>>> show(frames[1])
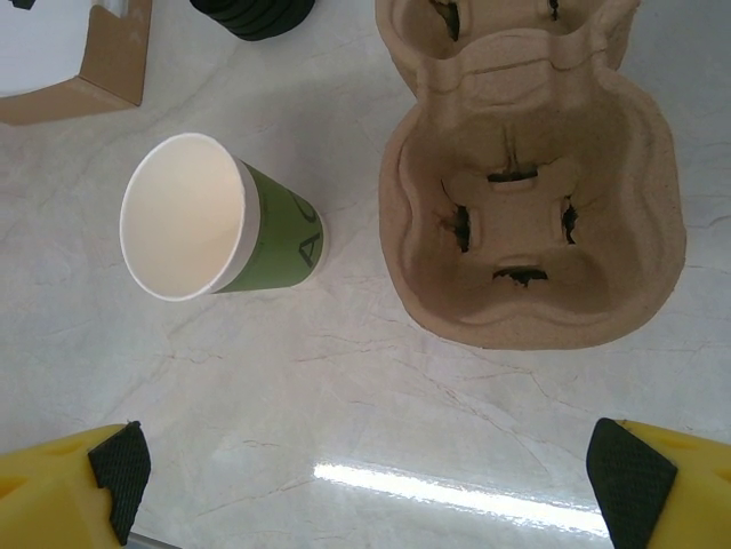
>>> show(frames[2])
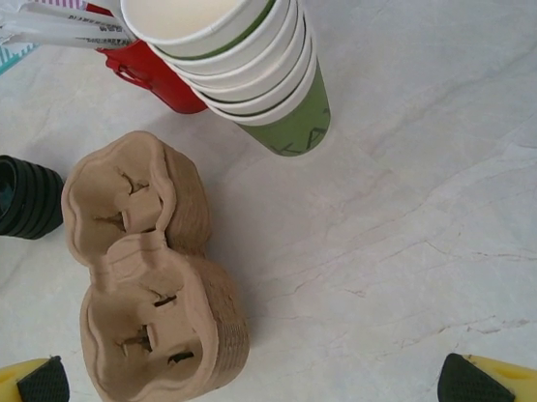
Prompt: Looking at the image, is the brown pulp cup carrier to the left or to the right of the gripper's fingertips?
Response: left

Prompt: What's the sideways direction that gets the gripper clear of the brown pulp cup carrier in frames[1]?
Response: left

